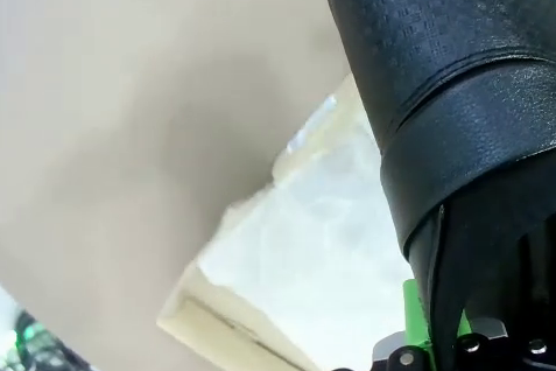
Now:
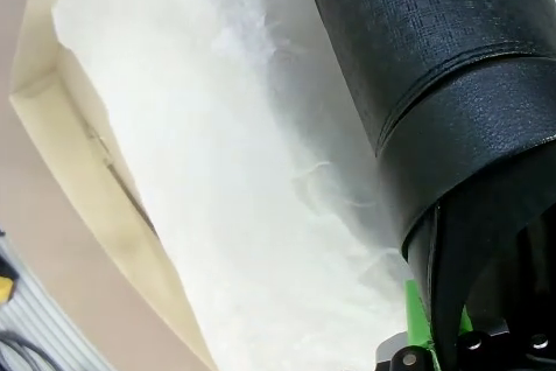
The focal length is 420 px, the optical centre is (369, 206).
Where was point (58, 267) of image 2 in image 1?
out of view
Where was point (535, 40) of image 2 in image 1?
on the gripper
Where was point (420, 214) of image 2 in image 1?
on the gripper
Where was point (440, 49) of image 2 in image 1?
moved
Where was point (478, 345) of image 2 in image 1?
on the gripper
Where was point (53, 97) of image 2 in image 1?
[183, 315]
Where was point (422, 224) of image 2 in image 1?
on the gripper
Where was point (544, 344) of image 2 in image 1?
on the gripper
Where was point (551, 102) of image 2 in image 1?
on the gripper
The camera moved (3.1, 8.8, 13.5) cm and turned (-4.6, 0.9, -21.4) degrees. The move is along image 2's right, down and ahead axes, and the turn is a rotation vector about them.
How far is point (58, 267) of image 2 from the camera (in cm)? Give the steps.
Same point in image 1: out of view, so can't triangulate
Depth ≈ 32.9 cm
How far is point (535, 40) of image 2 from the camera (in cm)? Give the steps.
Same point in image 1: it moves with the camera, so can't triangulate
Depth ≈ 9.7 cm
